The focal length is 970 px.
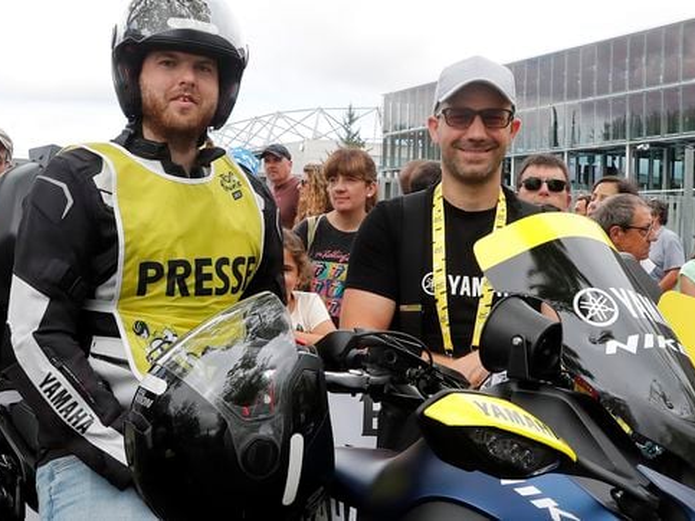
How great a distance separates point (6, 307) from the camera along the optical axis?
8.87 ft

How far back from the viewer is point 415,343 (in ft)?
7.59

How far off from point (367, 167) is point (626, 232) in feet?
5.31

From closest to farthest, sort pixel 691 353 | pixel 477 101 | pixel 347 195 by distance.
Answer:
1. pixel 691 353
2. pixel 477 101
3. pixel 347 195

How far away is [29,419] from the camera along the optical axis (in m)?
2.69

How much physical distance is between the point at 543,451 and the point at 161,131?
59.6 inches

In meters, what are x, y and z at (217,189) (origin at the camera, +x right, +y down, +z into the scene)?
(-0.37, -0.20, 2.75)

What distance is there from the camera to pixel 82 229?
2427 mm

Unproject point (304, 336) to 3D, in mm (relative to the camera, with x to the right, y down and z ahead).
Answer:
(-204, 357, 4579)

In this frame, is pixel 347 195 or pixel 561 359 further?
pixel 347 195

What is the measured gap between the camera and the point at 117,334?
2.53m

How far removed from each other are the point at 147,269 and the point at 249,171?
0.61 metres

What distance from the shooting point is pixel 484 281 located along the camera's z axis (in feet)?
9.84

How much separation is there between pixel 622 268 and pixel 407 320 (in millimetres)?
1119

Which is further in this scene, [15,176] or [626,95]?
[626,95]

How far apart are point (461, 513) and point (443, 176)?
1614 mm

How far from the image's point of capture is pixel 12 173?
280 centimetres

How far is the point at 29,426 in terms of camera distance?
106 inches

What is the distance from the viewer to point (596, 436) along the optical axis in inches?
70.7

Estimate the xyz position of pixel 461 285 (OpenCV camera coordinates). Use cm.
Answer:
(35, 8, 303)

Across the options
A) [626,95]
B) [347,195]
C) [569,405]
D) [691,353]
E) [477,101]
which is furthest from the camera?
[626,95]

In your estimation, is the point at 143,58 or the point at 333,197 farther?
the point at 333,197

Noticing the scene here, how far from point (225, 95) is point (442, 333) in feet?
3.24
